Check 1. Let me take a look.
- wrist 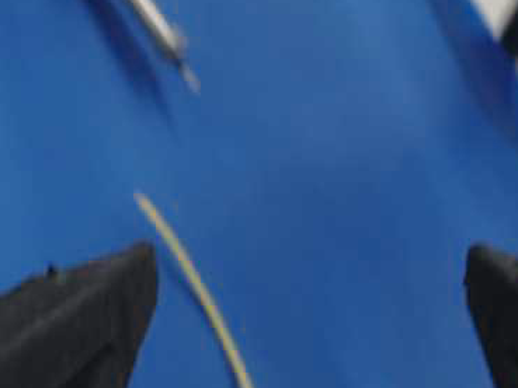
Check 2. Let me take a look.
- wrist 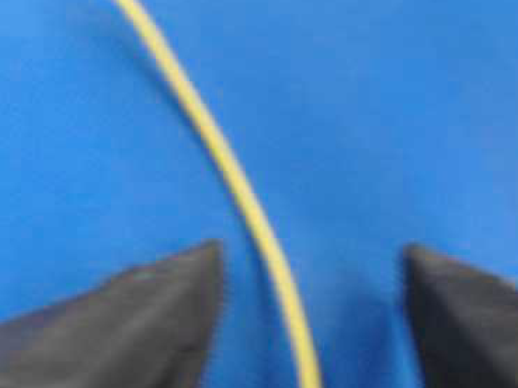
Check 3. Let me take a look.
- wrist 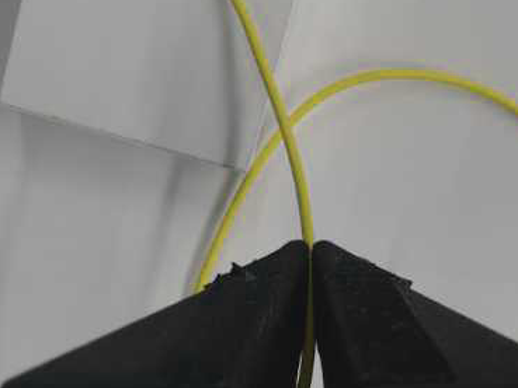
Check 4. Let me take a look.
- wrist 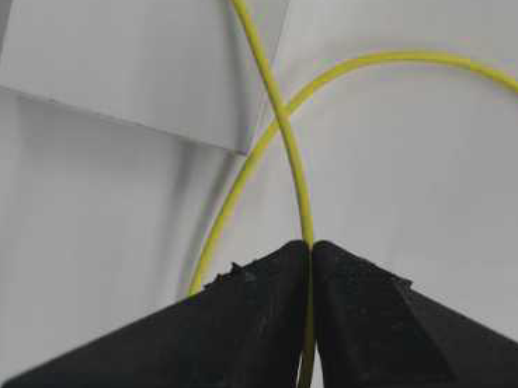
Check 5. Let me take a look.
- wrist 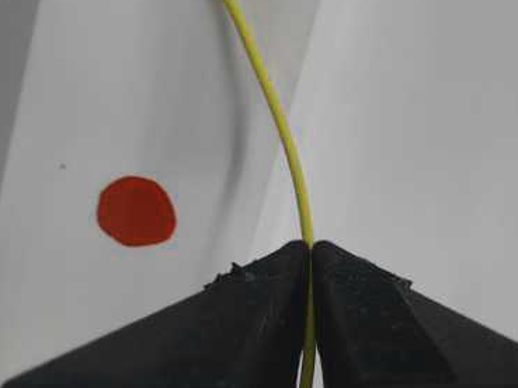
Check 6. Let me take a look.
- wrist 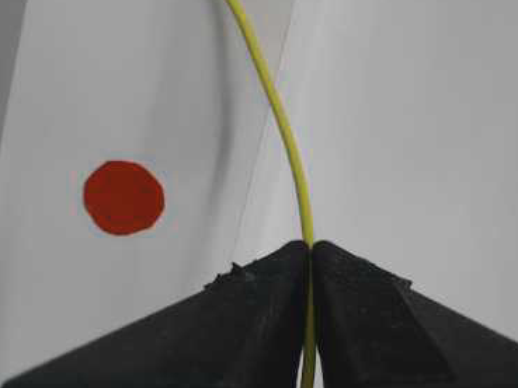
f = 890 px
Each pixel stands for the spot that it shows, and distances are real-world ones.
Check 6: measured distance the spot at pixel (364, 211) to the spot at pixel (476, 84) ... 41 mm.
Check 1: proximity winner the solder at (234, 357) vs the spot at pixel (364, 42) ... The solder at (234, 357).
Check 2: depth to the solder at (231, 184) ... 155 mm.
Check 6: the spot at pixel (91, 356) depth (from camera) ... 85 mm.
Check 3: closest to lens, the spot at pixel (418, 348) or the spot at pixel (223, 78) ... The spot at pixel (418, 348).
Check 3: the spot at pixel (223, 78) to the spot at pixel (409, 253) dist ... 64 mm.
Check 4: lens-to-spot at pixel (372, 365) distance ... 88 mm.
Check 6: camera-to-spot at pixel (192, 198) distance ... 192 mm.
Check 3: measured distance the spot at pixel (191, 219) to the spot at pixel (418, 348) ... 125 mm.
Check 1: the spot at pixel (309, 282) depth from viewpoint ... 323 mm.
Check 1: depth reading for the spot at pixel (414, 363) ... 309 mm.
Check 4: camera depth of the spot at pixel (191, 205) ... 210 mm.
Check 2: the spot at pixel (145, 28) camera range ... 158 mm.
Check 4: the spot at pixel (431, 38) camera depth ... 206 mm.
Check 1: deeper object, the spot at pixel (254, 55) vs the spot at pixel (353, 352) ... The spot at pixel (254, 55).
